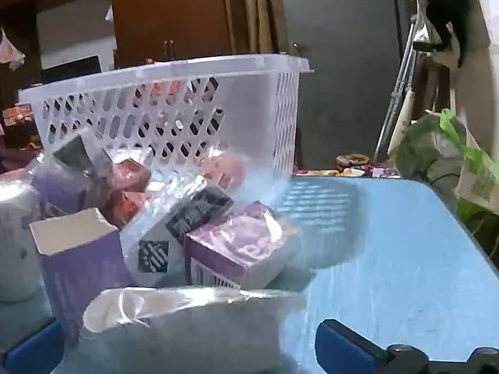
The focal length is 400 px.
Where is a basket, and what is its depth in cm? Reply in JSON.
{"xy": [175, 107], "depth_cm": 30.5}
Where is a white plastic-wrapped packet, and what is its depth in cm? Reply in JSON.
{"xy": [196, 336], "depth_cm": 14.2}
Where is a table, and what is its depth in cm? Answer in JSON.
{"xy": [408, 256], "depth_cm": 23.1}
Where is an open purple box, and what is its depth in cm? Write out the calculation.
Position in the image: (85, 267)
Edges: (46, 285), (126, 265)
Apparent span = sqrt((126 - 46)**2 + (285 - 265)**2) = 82 px
Real span ~ 3.9 cm
Distance = focal length * real span / apparent span = 400 * 3.9 / 82 = 19.0 cm
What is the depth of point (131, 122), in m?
0.330
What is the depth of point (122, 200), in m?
0.249
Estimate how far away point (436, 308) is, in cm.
17.6
